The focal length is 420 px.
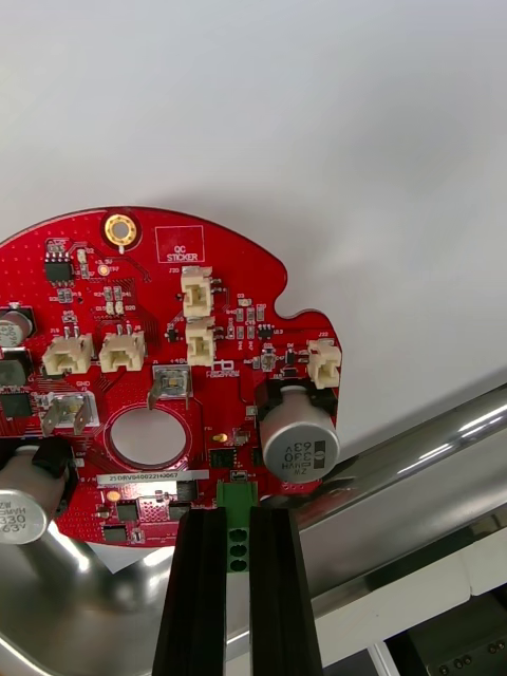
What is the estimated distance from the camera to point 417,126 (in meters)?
0.11

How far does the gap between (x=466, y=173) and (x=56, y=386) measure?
124 millimetres

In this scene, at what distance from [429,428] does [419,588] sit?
0.330 feet

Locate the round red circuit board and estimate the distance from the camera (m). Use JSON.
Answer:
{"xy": [158, 370], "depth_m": 0.100}

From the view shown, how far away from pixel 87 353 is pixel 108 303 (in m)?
0.01

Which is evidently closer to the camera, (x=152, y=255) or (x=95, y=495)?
(x=152, y=255)

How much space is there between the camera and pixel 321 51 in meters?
0.10

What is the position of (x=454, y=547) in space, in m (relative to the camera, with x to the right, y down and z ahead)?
(0.070, 0.073, 0.136)

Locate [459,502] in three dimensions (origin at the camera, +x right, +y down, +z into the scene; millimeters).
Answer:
(75, 60, 142)

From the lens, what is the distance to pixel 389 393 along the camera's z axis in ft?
0.47

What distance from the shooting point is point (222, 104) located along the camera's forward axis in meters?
0.10

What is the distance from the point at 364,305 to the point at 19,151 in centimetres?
10.2

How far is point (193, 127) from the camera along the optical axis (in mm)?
102

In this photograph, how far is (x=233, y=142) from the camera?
0.342 feet

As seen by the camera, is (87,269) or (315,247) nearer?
(87,269)

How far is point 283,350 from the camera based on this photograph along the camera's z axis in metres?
0.10

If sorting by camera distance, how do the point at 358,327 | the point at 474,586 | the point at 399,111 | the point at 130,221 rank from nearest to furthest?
1. the point at 130,221
2. the point at 399,111
3. the point at 358,327
4. the point at 474,586

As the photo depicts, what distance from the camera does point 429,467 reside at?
14.8cm
